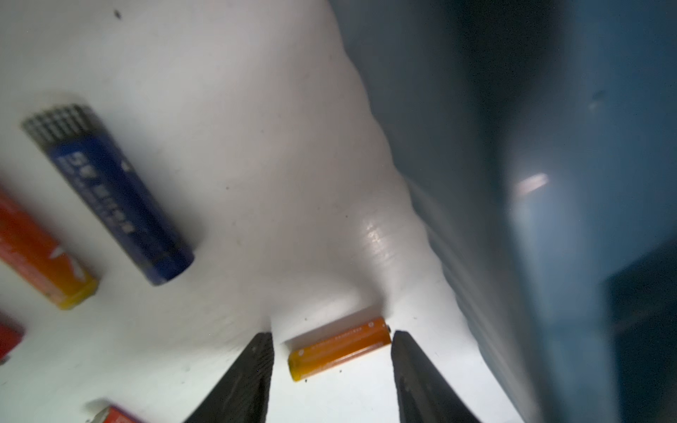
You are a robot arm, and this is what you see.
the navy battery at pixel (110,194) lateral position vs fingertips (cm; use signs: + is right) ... -5.7
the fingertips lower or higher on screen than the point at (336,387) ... higher
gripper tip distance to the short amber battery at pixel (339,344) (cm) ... 0.6
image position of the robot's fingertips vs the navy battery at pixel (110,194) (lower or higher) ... lower
